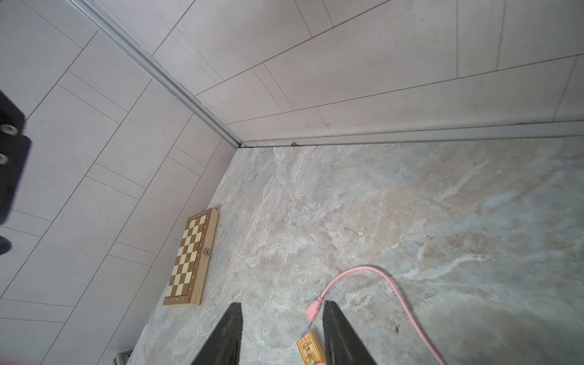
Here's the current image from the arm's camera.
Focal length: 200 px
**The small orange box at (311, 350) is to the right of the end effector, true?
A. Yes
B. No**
A

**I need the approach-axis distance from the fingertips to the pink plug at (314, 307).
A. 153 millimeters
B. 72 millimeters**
A

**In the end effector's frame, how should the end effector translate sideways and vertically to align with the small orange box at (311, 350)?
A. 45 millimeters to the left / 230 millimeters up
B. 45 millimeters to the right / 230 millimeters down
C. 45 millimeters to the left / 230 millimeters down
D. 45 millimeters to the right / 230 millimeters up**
B

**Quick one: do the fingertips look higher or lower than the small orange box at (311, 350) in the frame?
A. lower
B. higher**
B

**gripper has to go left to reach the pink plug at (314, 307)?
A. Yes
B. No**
B

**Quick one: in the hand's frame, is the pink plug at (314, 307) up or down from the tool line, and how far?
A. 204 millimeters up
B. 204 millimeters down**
B

